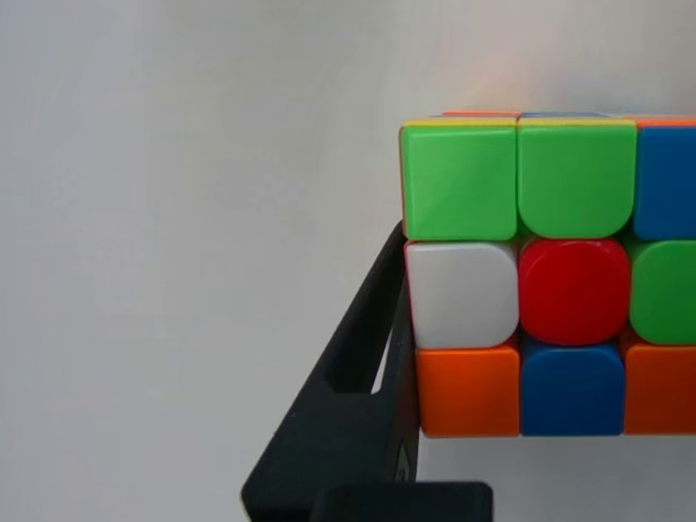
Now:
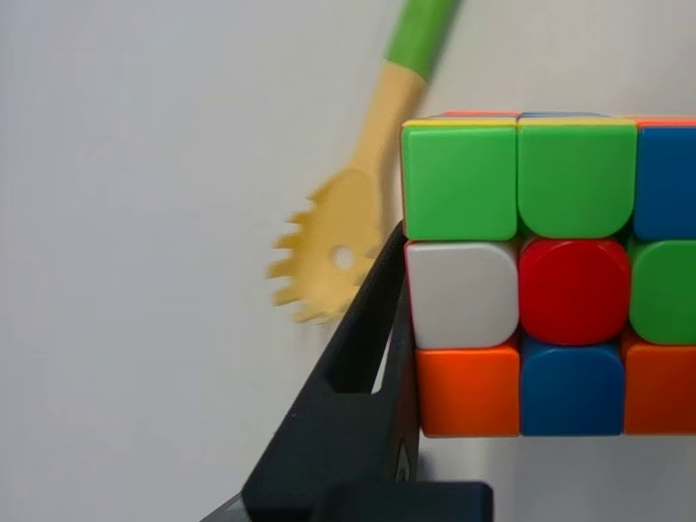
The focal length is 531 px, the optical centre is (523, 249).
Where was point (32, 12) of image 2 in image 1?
out of view
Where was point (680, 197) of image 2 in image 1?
on the gripper
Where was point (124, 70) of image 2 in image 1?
out of view
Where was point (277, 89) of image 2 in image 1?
out of view
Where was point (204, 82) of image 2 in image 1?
out of view
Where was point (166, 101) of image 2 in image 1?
out of view
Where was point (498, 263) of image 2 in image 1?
moved
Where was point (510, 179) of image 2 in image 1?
moved
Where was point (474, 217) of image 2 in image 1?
moved
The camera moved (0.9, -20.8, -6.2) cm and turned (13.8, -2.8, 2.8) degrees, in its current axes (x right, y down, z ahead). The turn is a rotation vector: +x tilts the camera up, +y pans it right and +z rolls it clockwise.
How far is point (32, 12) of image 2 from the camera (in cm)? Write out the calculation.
Match in image 1: out of view, so can't triangulate
Estimated depth ≈ 24.7 cm
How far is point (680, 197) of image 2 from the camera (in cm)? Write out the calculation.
Match in image 1: it moves with the camera, so can't triangulate
Estimated depth ≈ 9.1 cm
